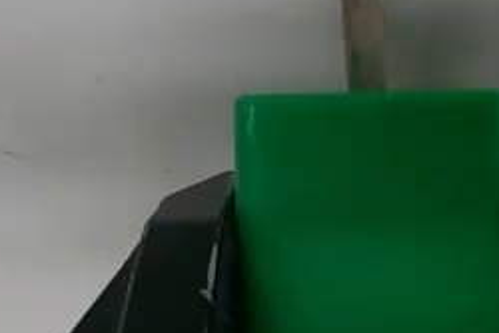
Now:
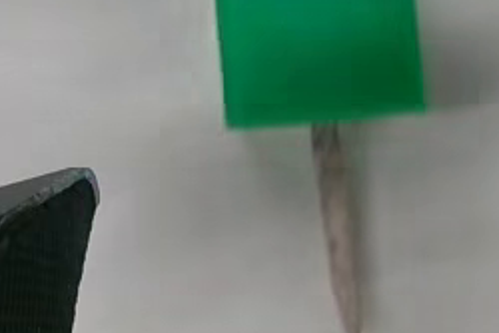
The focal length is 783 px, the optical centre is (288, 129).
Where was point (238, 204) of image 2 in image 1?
out of view
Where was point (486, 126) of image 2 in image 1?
out of view
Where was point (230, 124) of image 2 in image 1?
moved
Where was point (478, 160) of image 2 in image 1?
out of view
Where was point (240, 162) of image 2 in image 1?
hidden
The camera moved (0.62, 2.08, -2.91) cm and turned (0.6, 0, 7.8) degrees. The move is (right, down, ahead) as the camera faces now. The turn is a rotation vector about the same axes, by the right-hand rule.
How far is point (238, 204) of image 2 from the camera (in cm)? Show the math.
In image 1: out of view, so can't triangulate
Depth by eye ≈ 13.1 cm
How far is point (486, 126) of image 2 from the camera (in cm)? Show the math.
In image 1: out of view, so can't triangulate
Depth by eye ≈ 13.2 cm
